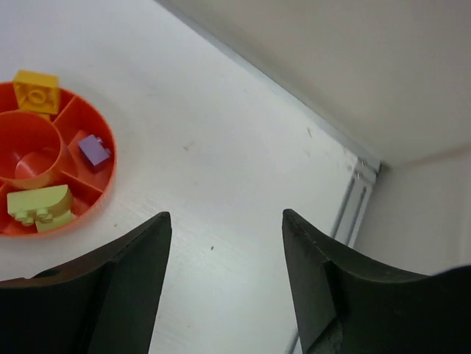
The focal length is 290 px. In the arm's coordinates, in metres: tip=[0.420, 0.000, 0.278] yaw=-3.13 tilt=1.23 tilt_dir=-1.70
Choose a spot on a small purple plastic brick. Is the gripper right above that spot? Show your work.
Small purple plastic brick: pixel (90, 147)
Going straight down, the gripper lands at: (161, 254)
Gap right in the picture ≈ -0.092 m
Gap up in the picture ≈ 0.106 m
Picture right, in the arm's axes = (cos(yaw), sin(yaw)) = (cos(-3.13), sin(-3.13)) = (-1.000, -0.012)
Picture up, in the arm's axes = (-sin(yaw), cos(yaw)) = (0.012, -1.000)
Move = gap right * picture right + gap up * picture up = -0.092 * (-1.000, -0.012) + 0.106 * (0.012, -1.000) = (0.093, -0.105) m
Target = tip + move = (0.420, 0.000) + (0.093, -0.105) = (0.513, -0.105) m
Distance to move = sqrt(0.093^2 + (-0.105)^2) = 0.140 m
Lined up (within 0.02 m)? 0.140 >= 0.02, so no
